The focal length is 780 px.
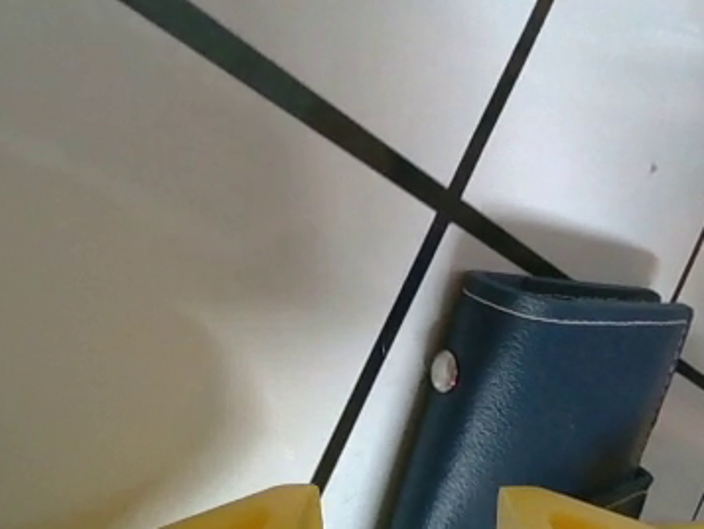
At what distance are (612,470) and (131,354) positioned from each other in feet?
0.348

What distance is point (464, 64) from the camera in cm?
10.9

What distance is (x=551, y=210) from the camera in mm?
138

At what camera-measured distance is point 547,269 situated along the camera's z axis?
0.469 feet

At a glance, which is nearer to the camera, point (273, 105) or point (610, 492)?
point (273, 105)

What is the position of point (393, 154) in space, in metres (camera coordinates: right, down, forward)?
(0.006, -0.015, 0.106)

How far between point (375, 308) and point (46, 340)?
0.156 ft

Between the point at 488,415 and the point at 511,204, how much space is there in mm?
35

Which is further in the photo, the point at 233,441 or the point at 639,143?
the point at 639,143

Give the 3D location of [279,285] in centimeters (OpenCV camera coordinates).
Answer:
(-0.9, 0.3, 9.9)

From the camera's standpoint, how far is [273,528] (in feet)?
0.261

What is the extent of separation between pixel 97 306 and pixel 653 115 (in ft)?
0.386

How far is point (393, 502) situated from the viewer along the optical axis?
132 millimetres

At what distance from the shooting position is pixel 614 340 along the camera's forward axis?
5.39 inches

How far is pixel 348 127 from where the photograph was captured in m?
0.098

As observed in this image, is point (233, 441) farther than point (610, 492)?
No

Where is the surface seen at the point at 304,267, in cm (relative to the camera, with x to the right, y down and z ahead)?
(-0.6, 0.0, 10.1)

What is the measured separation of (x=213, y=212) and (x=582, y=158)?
3.08 inches

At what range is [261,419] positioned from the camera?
104mm

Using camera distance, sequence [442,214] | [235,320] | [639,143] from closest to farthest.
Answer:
[235,320] → [442,214] → [639,143]

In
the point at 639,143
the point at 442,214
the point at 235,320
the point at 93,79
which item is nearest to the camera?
the point at 93,79

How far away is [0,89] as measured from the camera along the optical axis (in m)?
0.069

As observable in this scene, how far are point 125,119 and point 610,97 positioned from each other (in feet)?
0.310
